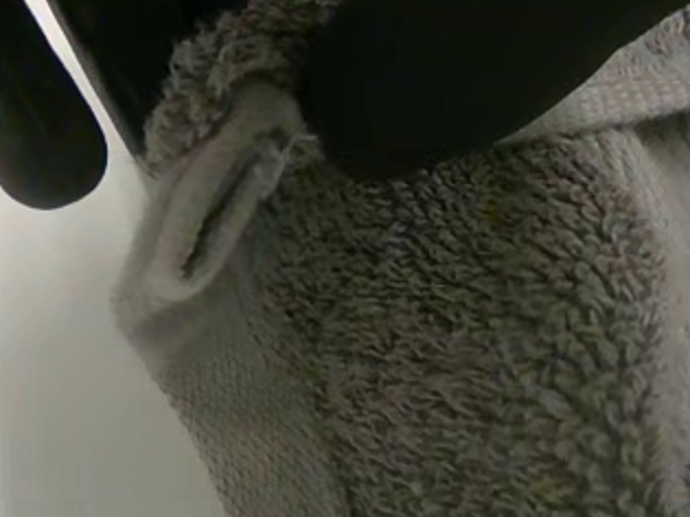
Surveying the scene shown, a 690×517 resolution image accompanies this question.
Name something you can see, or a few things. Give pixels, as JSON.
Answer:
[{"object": "towel", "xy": [522, 382]}]

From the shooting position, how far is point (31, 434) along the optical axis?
7.33 inches

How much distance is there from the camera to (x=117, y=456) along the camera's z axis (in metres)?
0.178

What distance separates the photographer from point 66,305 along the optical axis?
0.685 feet

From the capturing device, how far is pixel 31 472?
18.0 centimetres

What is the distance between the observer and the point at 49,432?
0.186 metres

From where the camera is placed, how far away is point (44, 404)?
0.191 meters

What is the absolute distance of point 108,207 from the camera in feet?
0.752

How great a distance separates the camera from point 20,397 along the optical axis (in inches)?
7.62
